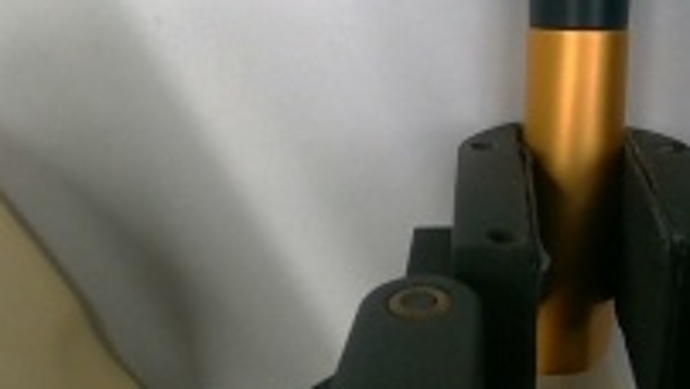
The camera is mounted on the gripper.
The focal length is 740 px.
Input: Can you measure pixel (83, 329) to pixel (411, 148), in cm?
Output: about 5.7 cm
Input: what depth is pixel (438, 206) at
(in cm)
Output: about 10.9 cm
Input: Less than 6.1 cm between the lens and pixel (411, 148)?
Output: no
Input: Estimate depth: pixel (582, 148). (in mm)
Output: about 80 mm
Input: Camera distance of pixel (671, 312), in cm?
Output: about 6.9 cm
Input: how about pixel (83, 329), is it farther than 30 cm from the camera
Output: no
